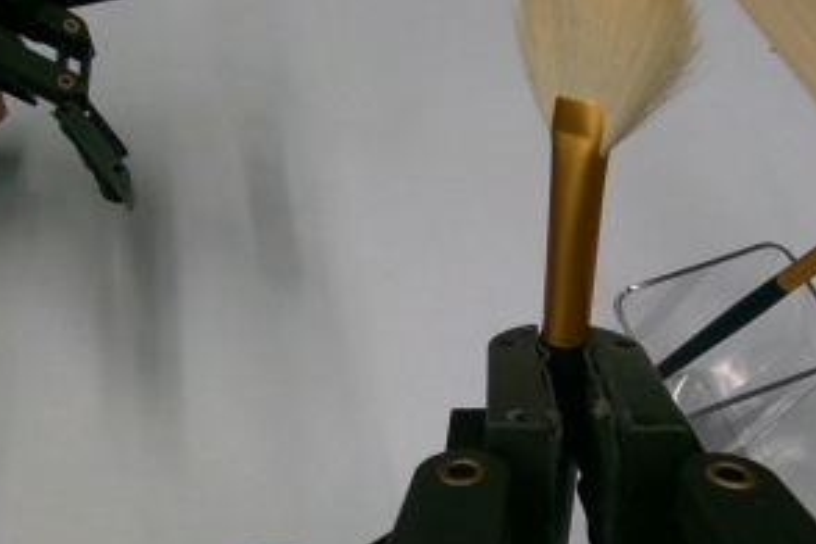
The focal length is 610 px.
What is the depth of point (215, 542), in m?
0.258
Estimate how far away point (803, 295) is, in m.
0.194
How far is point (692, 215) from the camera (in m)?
0.324
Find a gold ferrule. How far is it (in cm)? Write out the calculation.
Location: (578, 162)
Edge pixels: (569, 346), (582, 102)
Span in pixels = sqrt((582 - 569)**2 + (346 - 102)**2) = 244 px
Physical span ~ 3.6 cm
Distance = focal length * physical span / span in pixels = 610 * 3.6 / 244 = 9.0 cm
